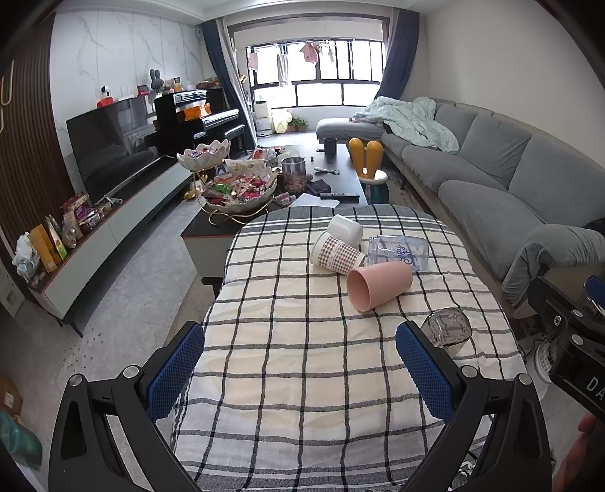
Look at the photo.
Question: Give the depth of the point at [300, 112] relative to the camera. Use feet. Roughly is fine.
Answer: ~13ft

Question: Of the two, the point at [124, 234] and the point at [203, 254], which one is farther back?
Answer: the point at [124, 234]

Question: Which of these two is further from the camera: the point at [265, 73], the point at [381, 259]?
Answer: the point at [265, 73]

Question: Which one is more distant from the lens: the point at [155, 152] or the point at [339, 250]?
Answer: the point at [155, 152]

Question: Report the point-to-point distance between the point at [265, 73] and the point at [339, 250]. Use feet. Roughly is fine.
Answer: ~15ft

